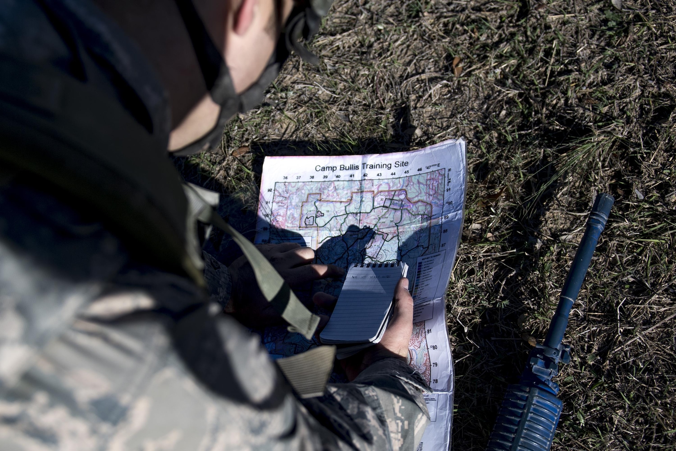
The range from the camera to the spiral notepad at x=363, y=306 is 27.3 inches.
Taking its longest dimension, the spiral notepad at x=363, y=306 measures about 5.1 inches.
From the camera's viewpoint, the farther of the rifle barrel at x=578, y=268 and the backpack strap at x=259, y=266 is the rifle barrel.
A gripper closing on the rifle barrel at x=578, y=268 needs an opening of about 0.6 inches.
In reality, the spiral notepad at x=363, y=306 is 2.6 inches wide.
